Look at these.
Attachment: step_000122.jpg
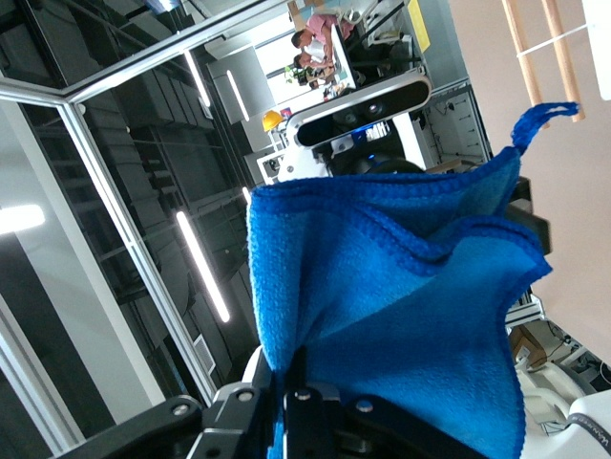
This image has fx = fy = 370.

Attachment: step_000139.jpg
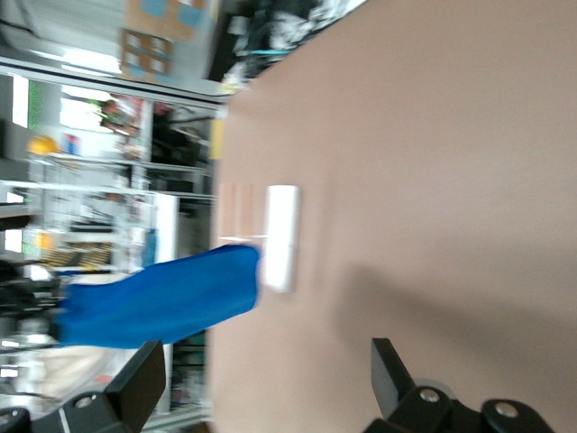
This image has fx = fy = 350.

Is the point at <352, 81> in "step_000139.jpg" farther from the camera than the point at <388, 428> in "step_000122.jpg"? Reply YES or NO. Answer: YES.
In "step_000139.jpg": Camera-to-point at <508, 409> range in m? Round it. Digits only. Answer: 0.09
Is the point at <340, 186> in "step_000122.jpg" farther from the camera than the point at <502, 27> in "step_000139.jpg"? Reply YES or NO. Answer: NO.
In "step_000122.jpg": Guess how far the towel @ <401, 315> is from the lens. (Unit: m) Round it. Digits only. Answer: 0.15
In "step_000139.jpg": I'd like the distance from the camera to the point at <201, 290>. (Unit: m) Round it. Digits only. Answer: 0.47
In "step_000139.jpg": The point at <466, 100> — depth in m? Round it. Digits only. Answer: 0.42
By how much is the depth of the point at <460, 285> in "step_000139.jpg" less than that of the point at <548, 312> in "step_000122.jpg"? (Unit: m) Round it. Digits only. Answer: 0.69
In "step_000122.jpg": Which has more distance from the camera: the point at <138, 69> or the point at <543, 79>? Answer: point at <138, 69>
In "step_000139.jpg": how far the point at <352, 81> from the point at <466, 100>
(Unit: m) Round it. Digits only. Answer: 0.25
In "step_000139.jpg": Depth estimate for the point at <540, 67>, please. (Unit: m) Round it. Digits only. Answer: 0.35
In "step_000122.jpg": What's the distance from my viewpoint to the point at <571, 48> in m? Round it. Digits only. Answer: 0.64
